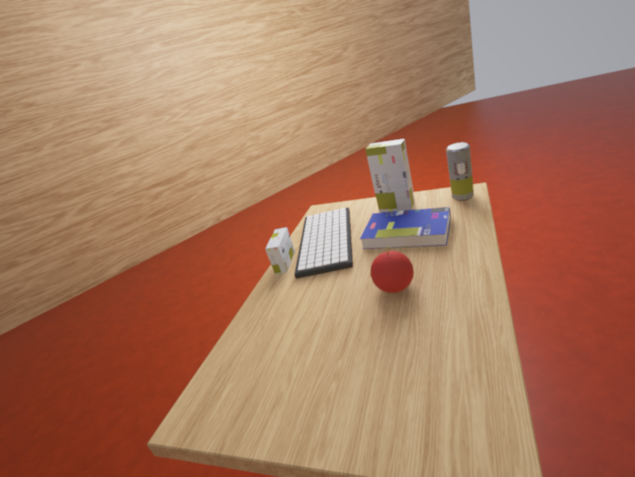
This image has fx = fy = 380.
Q: From the box near (390, 176), how far is the book near (407, 228)? In inches, please. Roughly is fine.
A: About 7 inches, straight-line.
Q: Find which of the spot at pixel (54, 422) and the box near (390, 176) lies farther from the camera.
A: Looks like the spot at pixel (54, 422).
Q: Camera-to-spot at pixel (372, 278) range? In inches, please. Roughly is fine.
A: 27 inches, roughly.
Q: distance from camera to the book near (407, 228)? In inches, please. Roughly is fine.
A: Looks like 33 inches.
Q: Estimate the real-world distance between the can near (460, 171) and the spot at pixel (97, 369). In inches, please. Roughly is fine.
A: I get 78 inches.
Q: Tell me which of the can near (460, 171) and the spot at pixel (502, 182) sits nearer to the lens.
A: The can near (460, 171) is closer to the camera.
Q: Estimate how far from the lens the spot at pixel (468, 156) is. In inches, please. Roughly is fine.
A: Its depth is about 35 inches.
